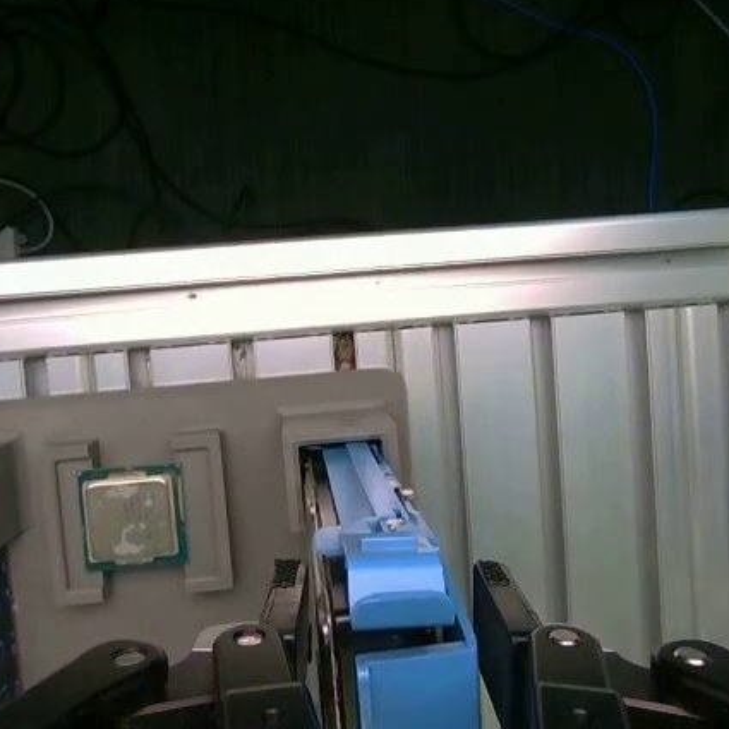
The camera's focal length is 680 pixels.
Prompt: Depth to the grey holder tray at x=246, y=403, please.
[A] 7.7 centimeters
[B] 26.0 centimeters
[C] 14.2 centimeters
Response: B

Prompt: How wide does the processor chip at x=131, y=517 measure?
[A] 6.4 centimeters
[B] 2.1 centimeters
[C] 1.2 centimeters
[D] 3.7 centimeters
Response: D

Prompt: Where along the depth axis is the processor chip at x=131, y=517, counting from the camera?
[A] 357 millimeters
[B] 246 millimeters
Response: B

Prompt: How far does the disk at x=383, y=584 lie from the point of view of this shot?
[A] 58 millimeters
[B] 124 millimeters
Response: B

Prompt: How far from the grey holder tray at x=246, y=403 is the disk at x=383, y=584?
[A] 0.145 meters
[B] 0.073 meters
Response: A

